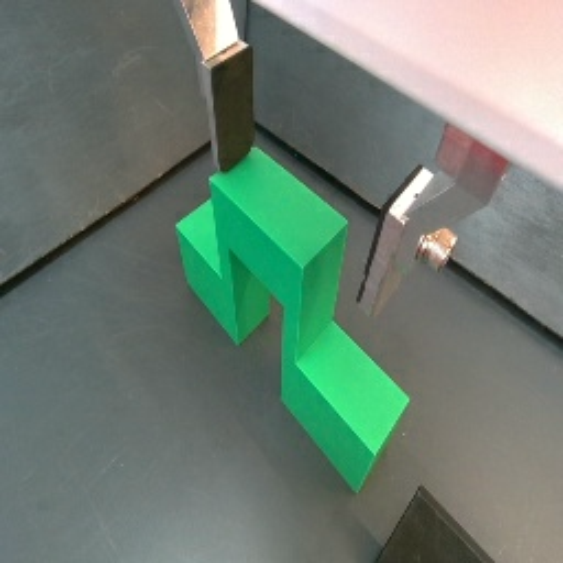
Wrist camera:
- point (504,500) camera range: 7 inches
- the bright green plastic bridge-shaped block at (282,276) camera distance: 6 inches
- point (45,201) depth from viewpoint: 10 inches
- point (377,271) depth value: 5 inches
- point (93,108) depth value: 11 inches
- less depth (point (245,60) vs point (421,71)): point (421,71)
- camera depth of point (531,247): 10 inches
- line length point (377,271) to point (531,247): 7 inches
